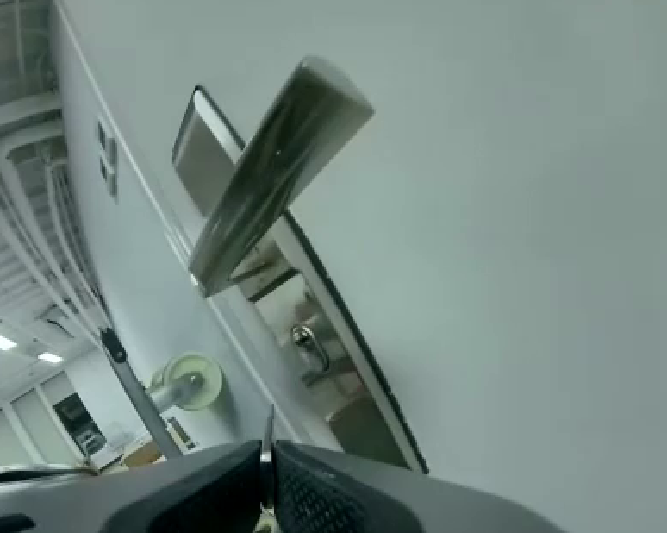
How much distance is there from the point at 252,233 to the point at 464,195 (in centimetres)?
9.0

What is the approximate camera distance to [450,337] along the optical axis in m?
0.133

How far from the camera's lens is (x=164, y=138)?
222 mm

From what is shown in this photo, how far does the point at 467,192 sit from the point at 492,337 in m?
0.068

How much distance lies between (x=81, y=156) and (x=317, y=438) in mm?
1123

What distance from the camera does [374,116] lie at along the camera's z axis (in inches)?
4.72

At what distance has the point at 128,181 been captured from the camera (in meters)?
0.418

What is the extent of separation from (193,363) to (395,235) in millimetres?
485

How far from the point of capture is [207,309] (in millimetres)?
376

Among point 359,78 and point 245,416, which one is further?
point 245,416

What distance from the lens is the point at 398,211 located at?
130 mm

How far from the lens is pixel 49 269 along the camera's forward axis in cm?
136.6

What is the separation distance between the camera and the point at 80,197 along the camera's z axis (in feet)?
3.132

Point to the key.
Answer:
[268, 454]

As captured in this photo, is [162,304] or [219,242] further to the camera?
[162,304]

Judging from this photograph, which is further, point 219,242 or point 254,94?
point 254,94

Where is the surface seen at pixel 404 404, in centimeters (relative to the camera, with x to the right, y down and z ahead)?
(5.1, 9.1, 16.4)

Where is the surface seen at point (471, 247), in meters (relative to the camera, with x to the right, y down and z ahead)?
(0.062, -0.010, 0.116)
